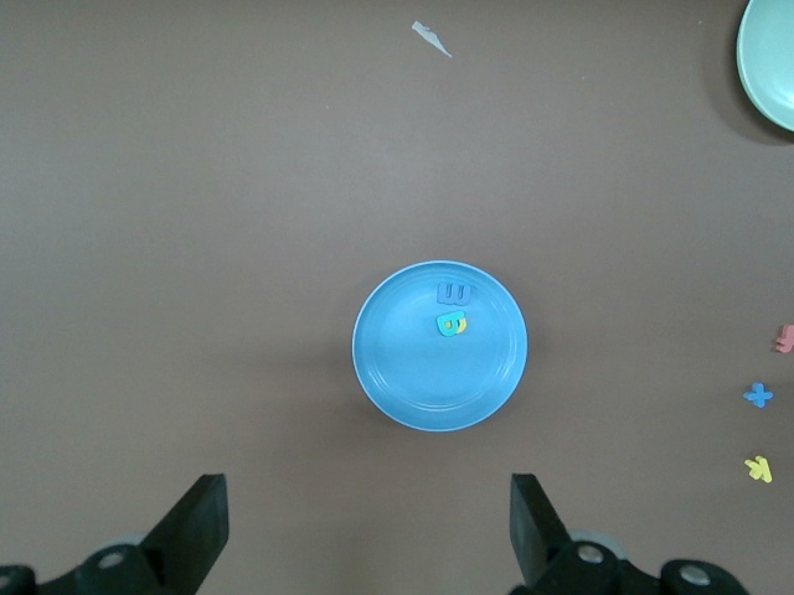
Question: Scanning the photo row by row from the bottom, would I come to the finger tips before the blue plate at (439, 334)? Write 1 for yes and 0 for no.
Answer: 1

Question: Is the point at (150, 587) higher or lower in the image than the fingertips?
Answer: lower

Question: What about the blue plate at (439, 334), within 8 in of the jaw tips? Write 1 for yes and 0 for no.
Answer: 0

